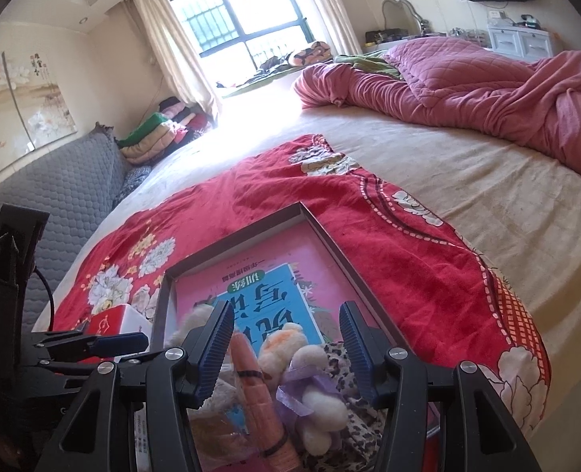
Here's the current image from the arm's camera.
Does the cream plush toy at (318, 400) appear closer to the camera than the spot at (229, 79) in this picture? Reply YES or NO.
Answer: YES
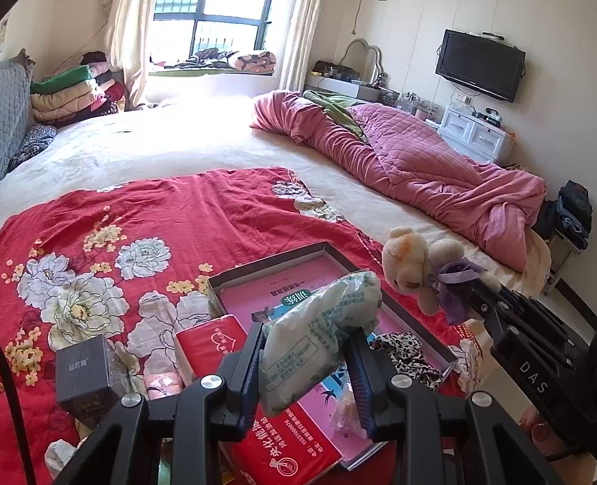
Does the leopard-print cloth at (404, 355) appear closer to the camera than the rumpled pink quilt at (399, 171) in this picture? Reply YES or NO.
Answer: YES
